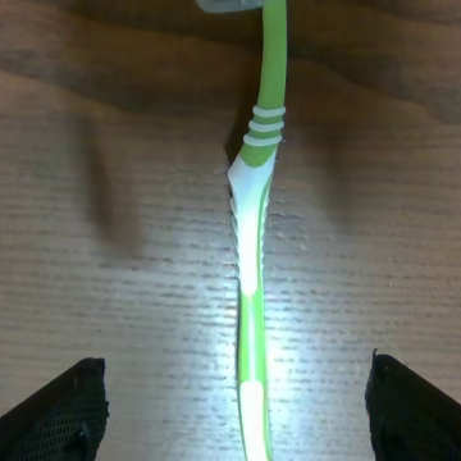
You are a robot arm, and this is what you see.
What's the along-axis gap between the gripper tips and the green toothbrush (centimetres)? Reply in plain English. Roughly 3.0 centimeters.
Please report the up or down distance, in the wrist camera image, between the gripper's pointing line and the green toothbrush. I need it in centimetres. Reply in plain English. Shift 3.9 centimeters up to line up.
